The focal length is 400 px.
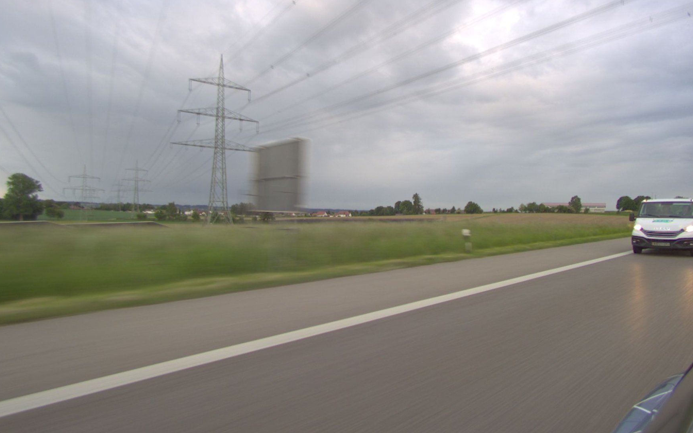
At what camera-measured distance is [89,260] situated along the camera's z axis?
30.9 feet

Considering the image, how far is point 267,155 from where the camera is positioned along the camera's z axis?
40.5 feet

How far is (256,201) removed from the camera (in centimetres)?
1268

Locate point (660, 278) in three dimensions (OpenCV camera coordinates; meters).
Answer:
(7.37, 1.41, 9.67)

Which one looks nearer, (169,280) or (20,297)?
(20,297)

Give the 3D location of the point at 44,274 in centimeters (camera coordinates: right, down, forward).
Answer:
(-574, 106, 729)

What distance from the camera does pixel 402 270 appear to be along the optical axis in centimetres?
1090

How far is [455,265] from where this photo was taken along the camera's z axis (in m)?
11.9

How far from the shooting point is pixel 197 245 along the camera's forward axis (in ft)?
35.5

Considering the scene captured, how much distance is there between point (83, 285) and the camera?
775cm

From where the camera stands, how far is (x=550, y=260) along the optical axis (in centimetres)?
1343

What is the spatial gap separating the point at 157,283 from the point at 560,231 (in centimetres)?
2541

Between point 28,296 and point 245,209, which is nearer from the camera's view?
point 28,296

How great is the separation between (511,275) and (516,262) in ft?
9.22

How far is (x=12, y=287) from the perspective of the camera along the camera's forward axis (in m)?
6.89

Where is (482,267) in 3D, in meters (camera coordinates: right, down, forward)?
(3.89, 1.40, 11.59)

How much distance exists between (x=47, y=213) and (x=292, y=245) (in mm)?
8909

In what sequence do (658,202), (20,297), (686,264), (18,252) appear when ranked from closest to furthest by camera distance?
(20,297) → (18,252) → (686,264) → (658,202)

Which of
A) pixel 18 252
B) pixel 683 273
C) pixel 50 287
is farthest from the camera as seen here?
pixel 683 273

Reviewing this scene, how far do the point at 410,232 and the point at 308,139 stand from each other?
7979mm

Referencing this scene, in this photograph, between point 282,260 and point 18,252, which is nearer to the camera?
point 18,252

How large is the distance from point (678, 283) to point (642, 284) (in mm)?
892

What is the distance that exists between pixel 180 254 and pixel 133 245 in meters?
1.72
